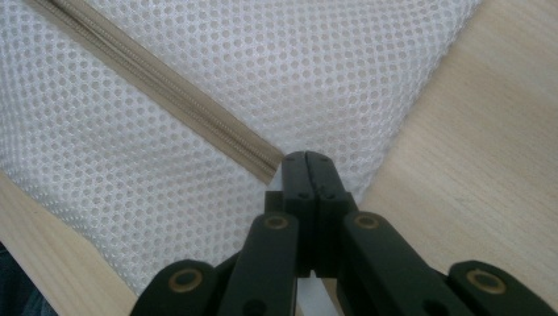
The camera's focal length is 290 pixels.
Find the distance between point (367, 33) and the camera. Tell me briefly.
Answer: The range from the camera to point (367, 33) is 11.1 cm.
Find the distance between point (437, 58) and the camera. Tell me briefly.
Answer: The range from the camera to point (437, 58) is 11.0 cm.
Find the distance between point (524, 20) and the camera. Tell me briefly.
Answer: The range from the camera to point (524, 20) is 10.8 cm.
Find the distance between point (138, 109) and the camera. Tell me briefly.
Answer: The range from the camera to point (138, 109) is 10.0 cm.
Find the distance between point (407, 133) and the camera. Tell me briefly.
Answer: The range from the camera to point (407, 133) is 11.0 cm.
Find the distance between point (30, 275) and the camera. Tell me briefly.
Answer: The range from the camera to point (30, 275) is 12.6 cm.
